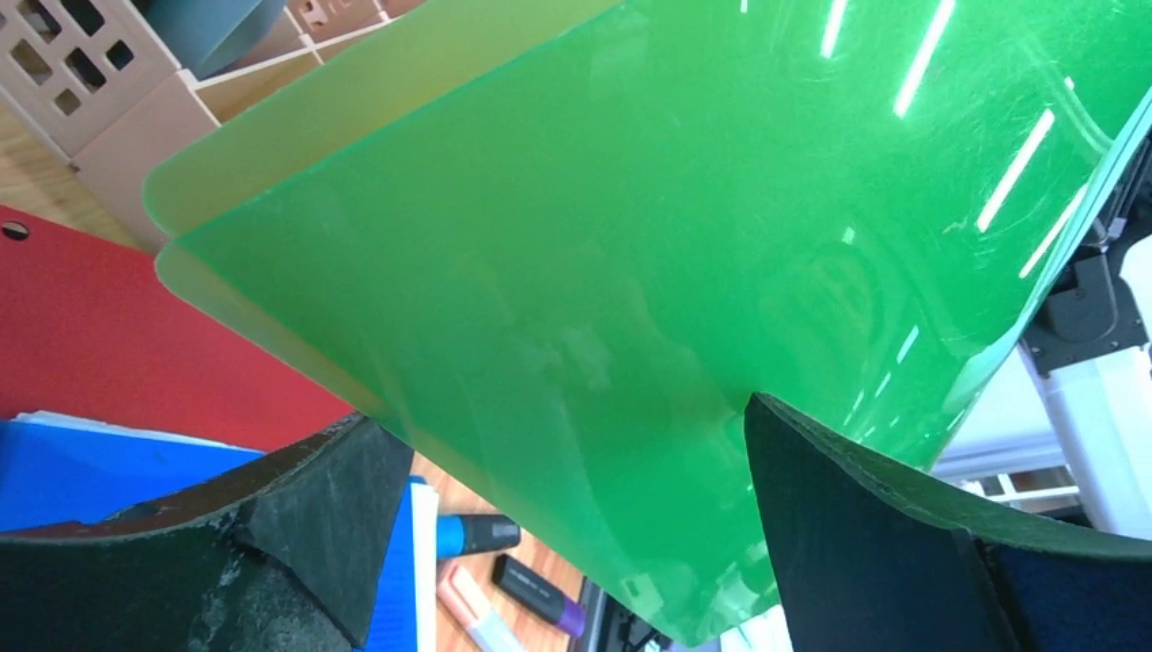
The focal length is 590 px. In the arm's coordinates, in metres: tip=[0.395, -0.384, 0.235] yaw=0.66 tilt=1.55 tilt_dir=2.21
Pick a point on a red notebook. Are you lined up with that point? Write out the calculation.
Red notebook: at (117, 359)
Going straight down, the gripper lands at: (581, 400)
Gap right in the image ~ -0.047 m
Gap up in the image ~ 0.058 m
Image right, in the arm's axes = (cos(yaw), sin(yaw)) = (cos(0.66), sin(0.66)) = (0.790, 0.613)
Image up, in the arm's axes = (-sin(yaw), cos(yaw)) = (-0.613, 0.790)
Move = gap right * image right + gap up * image up = -0.047 * (0.790, 0.613) + 0.058 * (-0.613, 0.790) = (-0.073, 0.017) m
Goal = tip + move = (0.395, -0.384) + (-0.073, 0.017) = (0.322, -0.367) m
Length of the move = sqrt((-0.073)**2 + 0.017**2) = 0.075 m
Lined up (within 0.02 m)? 0.075 >= 0.02, so no
